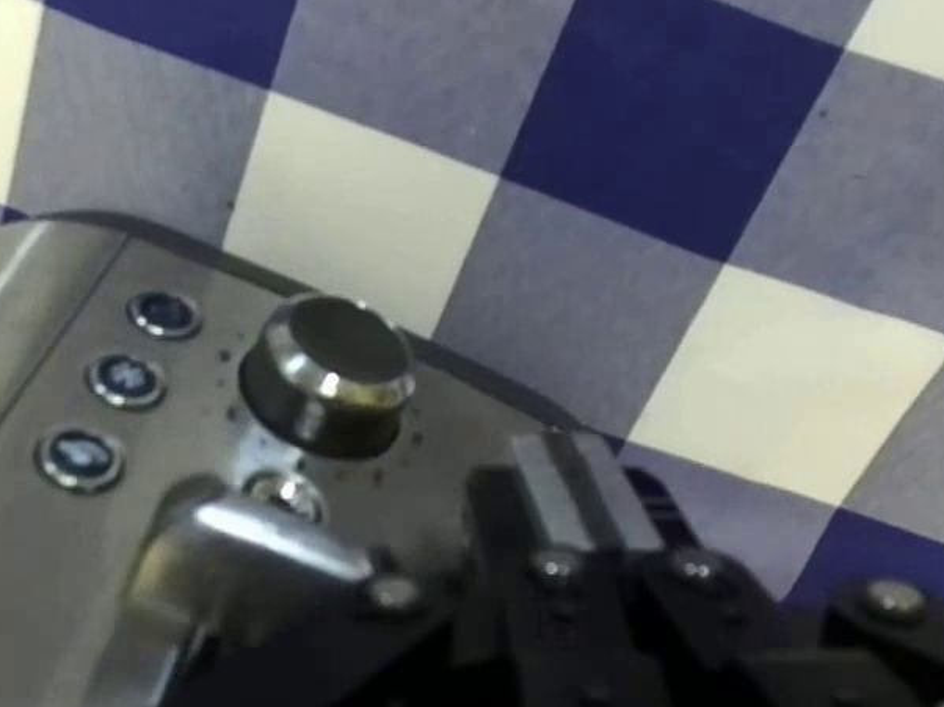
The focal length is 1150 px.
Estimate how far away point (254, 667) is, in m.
0.107
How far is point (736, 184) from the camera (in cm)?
20.7
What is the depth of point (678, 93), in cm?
20.1
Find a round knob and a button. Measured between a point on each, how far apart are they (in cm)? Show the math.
Round knob: pixel (330, 386), depth ≈ 16.1 cm
Button: pixel (79, 456), depth ≈ 15.4 cm
Offset across the image ≈ 3.5 cm
Depth offset = 16.1 − 15.4 = 0.7 cm
Total distance = √(offset across the image² + depth offset²) = √(3.5² + 0.7²) = 3.6 cm
